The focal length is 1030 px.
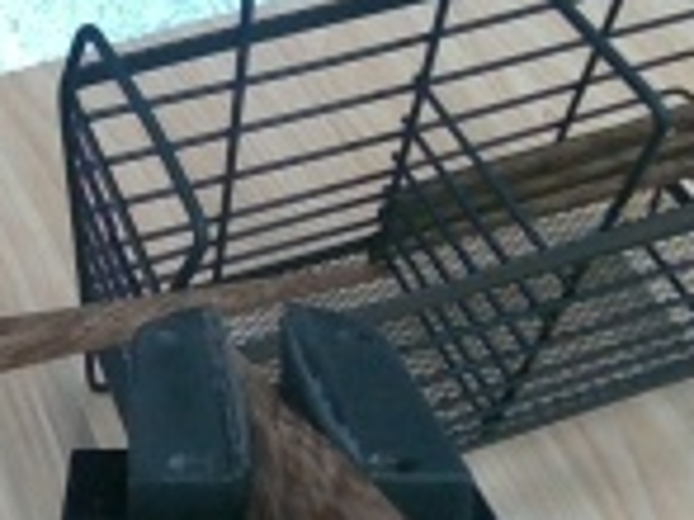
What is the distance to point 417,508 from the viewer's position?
80 millimetres

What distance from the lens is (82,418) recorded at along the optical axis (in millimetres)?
317

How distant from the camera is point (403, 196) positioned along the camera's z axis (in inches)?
12.64

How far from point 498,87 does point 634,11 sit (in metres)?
0.08

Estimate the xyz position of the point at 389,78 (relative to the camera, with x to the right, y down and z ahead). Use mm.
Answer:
(15, -74, 435)

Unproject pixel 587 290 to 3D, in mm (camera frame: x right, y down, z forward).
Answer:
(79, 11, 368)

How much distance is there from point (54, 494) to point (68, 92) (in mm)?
134

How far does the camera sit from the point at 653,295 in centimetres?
37.4

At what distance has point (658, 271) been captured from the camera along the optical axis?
1.242 feet

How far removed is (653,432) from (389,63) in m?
0.18

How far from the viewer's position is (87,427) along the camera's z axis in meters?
0.32

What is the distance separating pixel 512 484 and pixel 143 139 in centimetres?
18.7

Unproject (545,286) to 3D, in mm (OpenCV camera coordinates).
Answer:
(66, 10, 371)

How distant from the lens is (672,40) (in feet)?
1.56

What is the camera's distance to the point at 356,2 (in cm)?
26.3

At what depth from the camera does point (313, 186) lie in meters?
0.39

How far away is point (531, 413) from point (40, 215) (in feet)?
0.60
